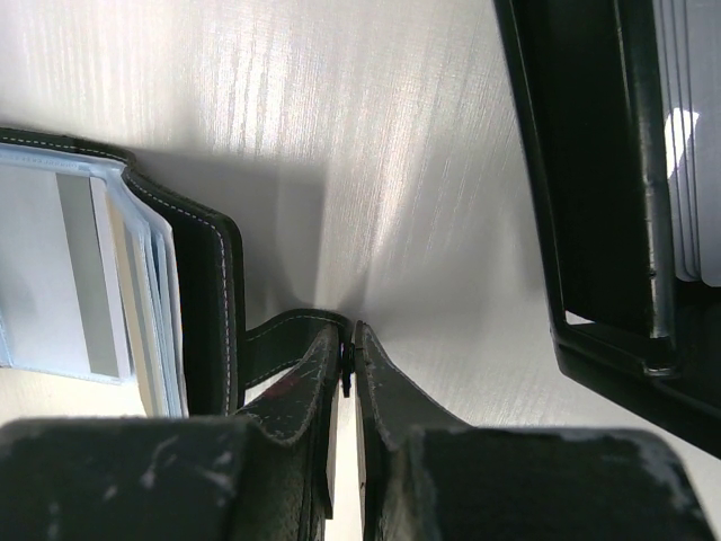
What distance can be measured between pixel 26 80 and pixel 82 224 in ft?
0.177

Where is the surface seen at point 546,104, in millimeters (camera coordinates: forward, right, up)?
(79, 34, 31)

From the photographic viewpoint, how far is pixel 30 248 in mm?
166

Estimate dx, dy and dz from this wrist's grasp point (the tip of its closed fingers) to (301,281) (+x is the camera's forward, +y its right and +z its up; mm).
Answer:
(1, -16, 18)

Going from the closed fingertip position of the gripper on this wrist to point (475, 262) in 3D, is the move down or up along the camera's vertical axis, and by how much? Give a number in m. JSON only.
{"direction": "up", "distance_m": 0.024}

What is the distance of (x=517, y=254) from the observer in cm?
12.3

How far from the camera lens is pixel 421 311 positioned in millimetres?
140

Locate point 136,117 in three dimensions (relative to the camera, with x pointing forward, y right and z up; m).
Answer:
(0.145, -0.074, 0.052)

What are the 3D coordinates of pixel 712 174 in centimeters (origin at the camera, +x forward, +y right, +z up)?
(8.5, 6.9, 2.0)

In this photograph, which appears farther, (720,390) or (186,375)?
(186,375)

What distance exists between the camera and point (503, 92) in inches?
4.30

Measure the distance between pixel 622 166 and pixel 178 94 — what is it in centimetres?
12.6

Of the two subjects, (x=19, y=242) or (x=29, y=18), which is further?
(x=19, y=242)

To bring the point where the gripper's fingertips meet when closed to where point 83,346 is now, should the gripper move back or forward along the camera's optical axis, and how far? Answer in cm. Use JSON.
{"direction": "forward", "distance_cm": 3.3}

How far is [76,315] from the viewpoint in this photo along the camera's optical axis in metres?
0.175

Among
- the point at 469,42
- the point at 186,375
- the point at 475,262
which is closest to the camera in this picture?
the point at 469,42

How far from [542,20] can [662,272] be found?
0.155 ft

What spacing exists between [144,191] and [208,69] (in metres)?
0.042

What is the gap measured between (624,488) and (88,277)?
18.1 cm

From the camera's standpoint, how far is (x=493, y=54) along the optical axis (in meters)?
0.107

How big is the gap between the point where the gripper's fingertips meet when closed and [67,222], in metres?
0.109

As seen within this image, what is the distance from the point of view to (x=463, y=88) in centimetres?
11.2

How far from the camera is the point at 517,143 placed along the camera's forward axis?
0.113 metres

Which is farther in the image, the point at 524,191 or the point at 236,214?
the point at 236,214

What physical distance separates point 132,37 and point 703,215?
16.0 cm

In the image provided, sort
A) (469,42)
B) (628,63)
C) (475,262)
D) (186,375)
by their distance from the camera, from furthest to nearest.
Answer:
(186,375), (475,262), (469,42), (628,63)

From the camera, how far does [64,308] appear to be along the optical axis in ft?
0.573
